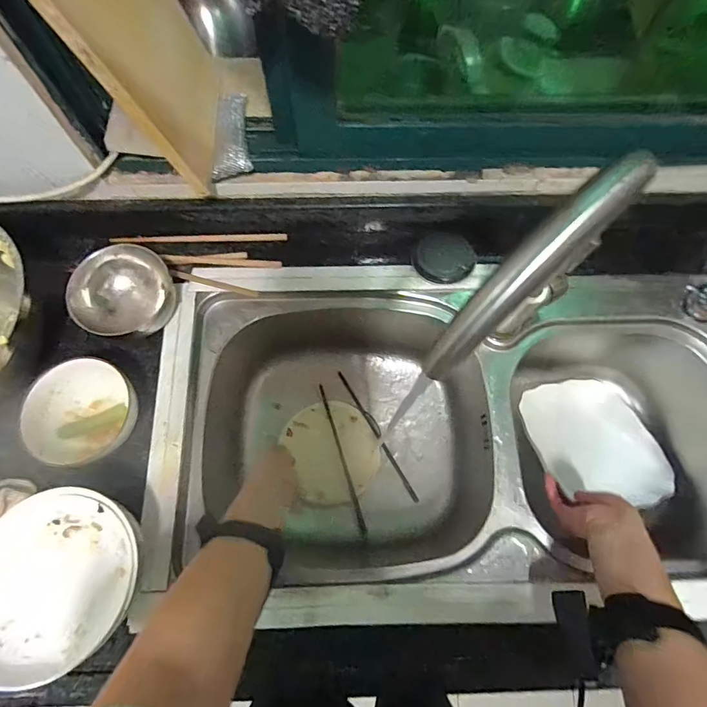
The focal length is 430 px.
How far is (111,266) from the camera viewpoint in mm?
511

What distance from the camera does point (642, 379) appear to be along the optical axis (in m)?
0.637

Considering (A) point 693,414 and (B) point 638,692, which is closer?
(B) point 638,692

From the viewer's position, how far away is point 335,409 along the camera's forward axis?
0.687 m

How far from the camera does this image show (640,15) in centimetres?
69.0

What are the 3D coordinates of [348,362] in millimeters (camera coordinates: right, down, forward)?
(-9, 14, 707)

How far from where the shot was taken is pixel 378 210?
0.541 meters

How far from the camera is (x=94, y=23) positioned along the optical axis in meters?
0.331

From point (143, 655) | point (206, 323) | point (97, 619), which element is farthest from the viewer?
point (206, 323)

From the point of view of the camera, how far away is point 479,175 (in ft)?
1.676

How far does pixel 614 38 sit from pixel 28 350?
1.009 metres

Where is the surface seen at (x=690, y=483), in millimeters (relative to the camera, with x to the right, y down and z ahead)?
(463, 179, 584)

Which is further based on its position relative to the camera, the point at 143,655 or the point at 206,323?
the point at 206,323

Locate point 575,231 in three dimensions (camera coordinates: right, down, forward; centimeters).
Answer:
(11.4, -6.2, 21.8)

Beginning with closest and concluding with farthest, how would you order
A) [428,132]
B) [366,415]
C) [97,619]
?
[97,619] < [428,132] < [366,415]

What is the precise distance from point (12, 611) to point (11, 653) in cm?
3.2

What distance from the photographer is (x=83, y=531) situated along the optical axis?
414 millimetres

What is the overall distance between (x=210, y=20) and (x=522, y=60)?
1.560ft

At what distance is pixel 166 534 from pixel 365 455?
0.309 m

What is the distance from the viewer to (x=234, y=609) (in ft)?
1.024

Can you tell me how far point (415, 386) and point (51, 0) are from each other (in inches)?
23.25

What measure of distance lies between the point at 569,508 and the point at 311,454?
0.361 metres

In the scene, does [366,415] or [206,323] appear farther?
[366,415]
